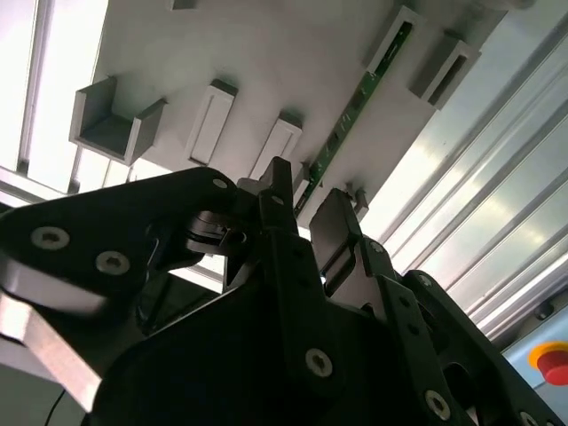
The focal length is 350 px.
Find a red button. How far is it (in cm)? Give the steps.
Position in the image: (553, 363)
Endpoints: (552, 351), (552, 383)
Size in the image = 383 - 351 = 32 px
Actual size: about 2.5 cm
Distance from the camera = focal length * actual size / size in the image = 350 * 2.5 / 32 = 27.3 cm
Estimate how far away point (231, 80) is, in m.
0.221
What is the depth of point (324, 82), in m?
0.219
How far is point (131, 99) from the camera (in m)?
0.232
